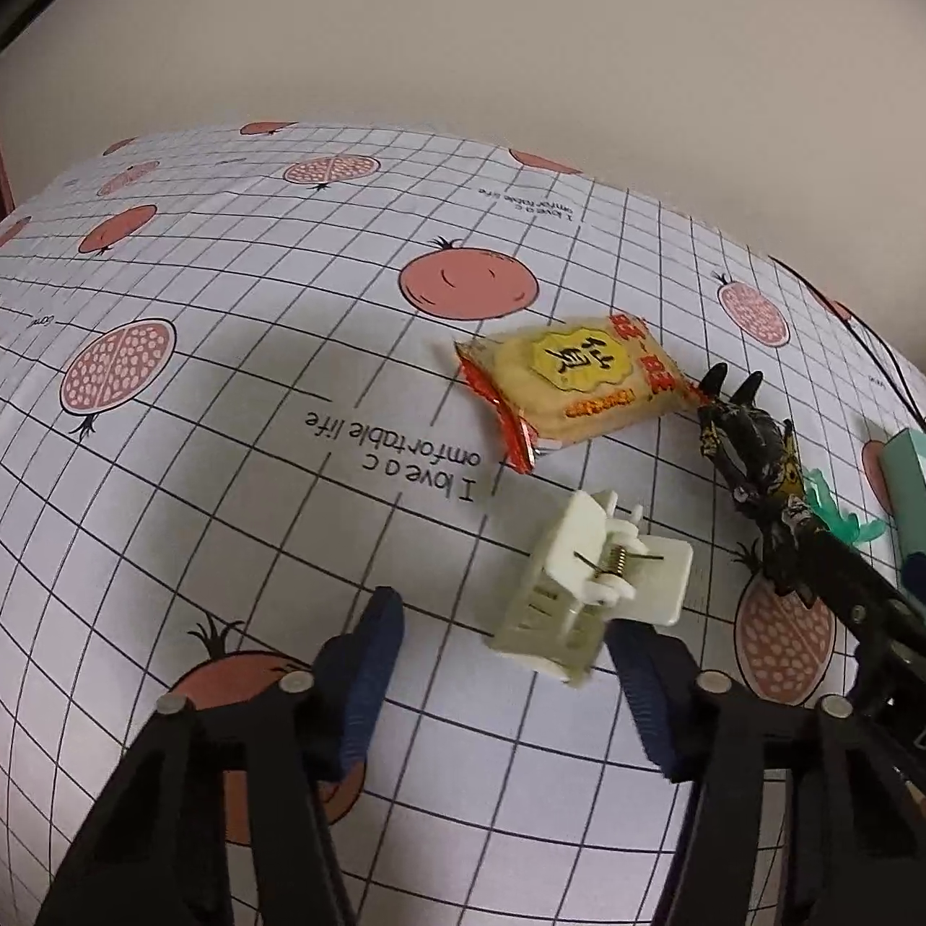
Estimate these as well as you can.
(1) Give me the depth of the snack packet. In mm, please.
Solution: About 143 millimetres
(2) Tell me the width of the snack packet in the real world. In mm, please.
Solution: About 44 millimetres
